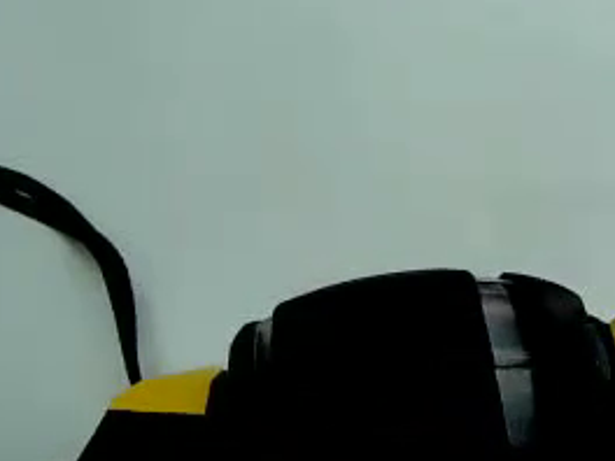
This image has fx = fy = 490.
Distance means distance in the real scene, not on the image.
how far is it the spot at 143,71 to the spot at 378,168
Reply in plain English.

The actual distance between the spot at 143,71 and the spot at 378,168 is close to 14.0 cm.

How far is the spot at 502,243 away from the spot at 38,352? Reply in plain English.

Taking depth into account, the spot at 502,243 and the spot at 38,352 are 18.5 cm apart.

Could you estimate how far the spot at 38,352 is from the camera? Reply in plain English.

From where the picture was taken, the spot at 38,352 is about 15.8 cm away.

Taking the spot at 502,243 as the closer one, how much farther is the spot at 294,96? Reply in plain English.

Behind the spot at 502,243, at a greater camera distance, sits the spot at 294,96, by 4.9 cm.

